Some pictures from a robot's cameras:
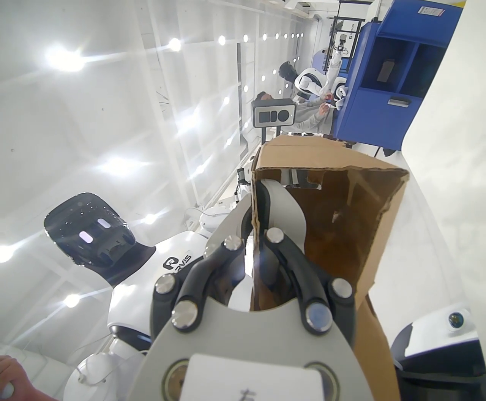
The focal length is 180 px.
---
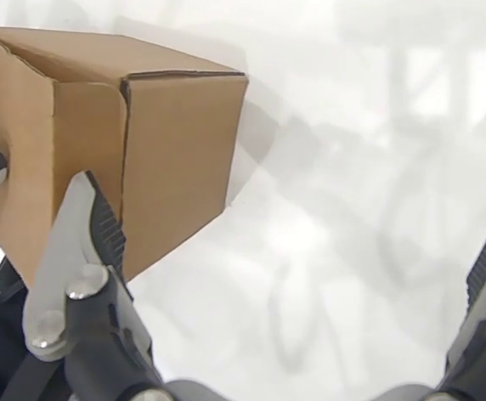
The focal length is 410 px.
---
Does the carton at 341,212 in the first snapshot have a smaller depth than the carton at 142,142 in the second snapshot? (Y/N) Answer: N
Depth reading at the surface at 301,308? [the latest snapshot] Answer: Approximately 8.5 inches
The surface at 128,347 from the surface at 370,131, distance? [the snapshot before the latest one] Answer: Approximately 53.7 inches
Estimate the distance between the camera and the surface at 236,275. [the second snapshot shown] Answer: Approximately 9.0 inches
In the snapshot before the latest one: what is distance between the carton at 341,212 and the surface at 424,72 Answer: Approximately 49.5 inches
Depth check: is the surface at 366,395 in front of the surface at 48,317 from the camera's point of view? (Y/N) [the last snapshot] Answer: N
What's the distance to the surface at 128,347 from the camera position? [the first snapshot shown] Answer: Approximately 13.4 inches
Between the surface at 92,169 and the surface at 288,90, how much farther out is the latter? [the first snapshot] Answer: Approximately 155.9 inches
